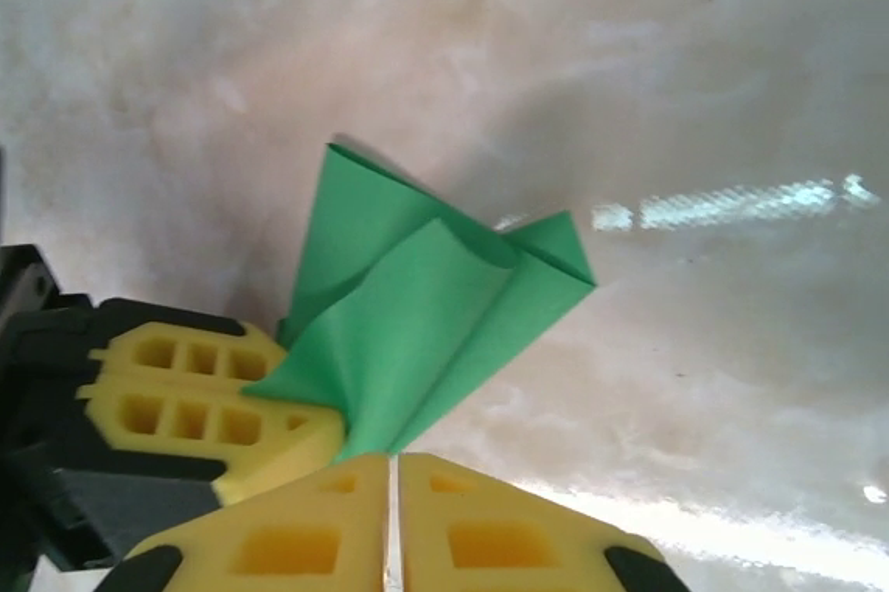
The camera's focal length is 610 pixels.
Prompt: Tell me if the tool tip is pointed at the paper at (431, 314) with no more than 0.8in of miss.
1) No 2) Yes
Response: 2

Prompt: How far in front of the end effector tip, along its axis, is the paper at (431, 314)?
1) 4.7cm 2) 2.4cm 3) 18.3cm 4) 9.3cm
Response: 1

